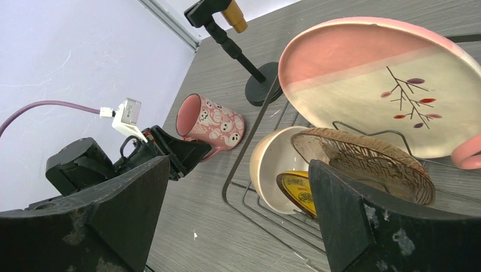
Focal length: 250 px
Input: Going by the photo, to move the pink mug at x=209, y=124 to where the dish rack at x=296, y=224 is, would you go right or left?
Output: right
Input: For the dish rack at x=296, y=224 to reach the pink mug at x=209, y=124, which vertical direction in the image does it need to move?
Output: up
